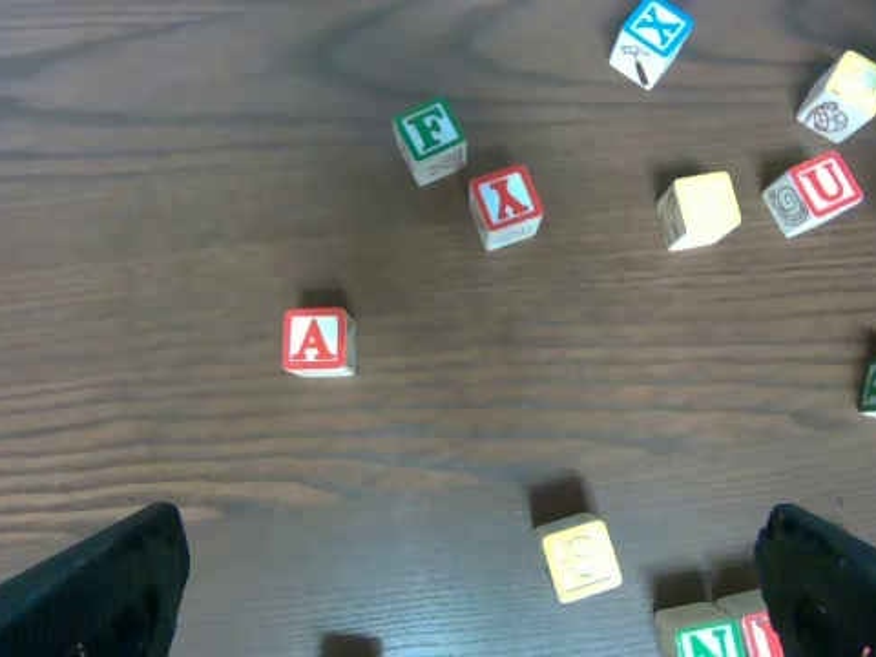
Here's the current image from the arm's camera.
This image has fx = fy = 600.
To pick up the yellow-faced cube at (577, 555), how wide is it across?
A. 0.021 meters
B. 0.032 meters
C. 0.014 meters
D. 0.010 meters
B

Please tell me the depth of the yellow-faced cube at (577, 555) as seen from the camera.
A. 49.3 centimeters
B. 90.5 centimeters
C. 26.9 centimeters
C

